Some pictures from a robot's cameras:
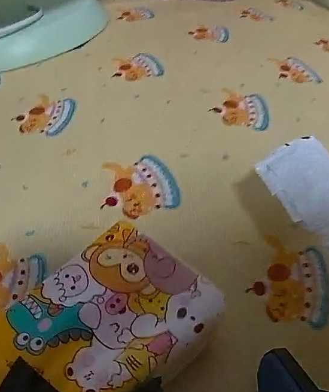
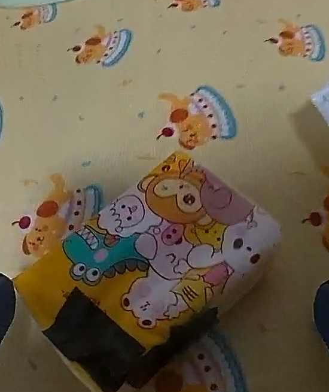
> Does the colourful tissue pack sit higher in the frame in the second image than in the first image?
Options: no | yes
yes
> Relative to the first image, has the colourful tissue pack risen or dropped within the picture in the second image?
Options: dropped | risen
risen
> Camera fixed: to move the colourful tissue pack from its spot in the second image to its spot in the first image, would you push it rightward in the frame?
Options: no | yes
no
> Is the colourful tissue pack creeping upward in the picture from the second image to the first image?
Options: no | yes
no
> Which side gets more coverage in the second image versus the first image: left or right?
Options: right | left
left
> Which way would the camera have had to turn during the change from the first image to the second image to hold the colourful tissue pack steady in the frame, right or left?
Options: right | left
right
